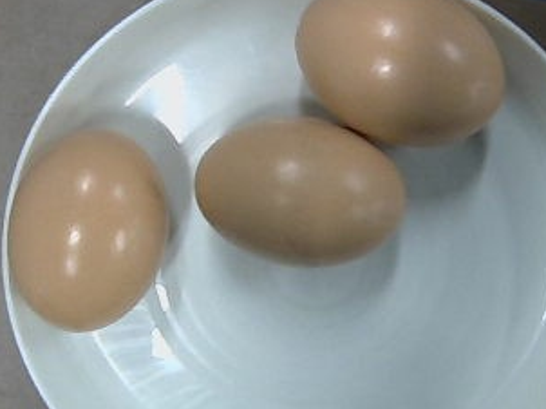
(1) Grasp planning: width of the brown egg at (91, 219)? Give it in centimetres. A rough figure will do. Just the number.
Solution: 5
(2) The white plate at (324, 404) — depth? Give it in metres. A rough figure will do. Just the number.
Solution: 0.31
